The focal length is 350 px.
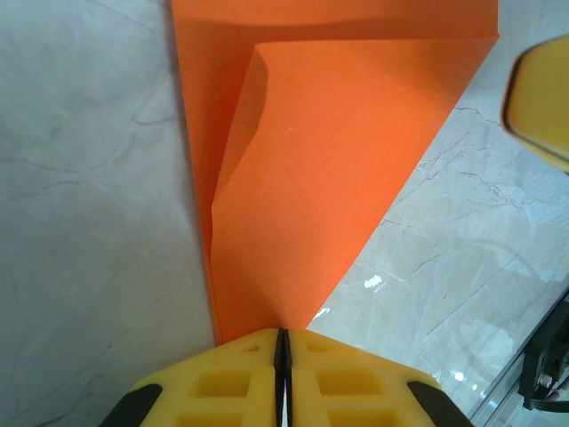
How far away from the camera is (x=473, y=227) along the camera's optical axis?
157 millimetres

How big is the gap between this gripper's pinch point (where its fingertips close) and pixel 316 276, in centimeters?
2.1

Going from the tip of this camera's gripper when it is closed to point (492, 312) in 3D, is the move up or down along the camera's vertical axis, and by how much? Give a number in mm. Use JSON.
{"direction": "down", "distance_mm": 22}

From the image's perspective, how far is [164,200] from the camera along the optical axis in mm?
66

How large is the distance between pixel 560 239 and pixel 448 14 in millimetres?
242

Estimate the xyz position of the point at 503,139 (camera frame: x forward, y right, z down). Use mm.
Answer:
(156, 101, -34)

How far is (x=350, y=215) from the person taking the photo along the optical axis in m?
0.100

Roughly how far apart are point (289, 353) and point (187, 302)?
25 mm

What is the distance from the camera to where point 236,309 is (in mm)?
81

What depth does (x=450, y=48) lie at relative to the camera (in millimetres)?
107

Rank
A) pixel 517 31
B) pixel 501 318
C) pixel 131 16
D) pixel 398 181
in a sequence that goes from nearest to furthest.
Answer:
pixel 131 16, pixel 398 181, pixel 517 31, pixel 501 318

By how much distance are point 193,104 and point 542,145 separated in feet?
0.215

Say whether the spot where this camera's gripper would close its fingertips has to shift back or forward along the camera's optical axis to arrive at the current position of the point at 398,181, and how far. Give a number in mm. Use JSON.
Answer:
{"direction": "forward", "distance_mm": 18}

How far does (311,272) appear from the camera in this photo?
3.74 inches

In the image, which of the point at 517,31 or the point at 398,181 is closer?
the point at 398,181

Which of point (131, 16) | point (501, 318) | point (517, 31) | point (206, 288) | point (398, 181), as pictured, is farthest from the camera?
point (501, 318)

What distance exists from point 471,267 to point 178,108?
6.23 inches

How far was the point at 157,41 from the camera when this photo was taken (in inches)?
2.32

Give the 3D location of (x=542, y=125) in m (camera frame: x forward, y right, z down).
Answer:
(0.061, 0.046, -0.016)

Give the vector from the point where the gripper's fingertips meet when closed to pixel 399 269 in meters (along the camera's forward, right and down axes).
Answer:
(0.033, 0.042, -0.016)

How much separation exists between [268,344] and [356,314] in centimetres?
4.6

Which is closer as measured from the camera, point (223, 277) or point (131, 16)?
point (131, 16)

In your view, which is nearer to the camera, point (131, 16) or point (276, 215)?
point (131, 16)

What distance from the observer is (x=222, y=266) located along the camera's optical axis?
76 millimetres

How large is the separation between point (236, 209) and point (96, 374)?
4.1 cm

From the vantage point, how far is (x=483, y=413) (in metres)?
0.239

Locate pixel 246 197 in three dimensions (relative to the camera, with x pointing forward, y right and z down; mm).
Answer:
(76, -7, -4)
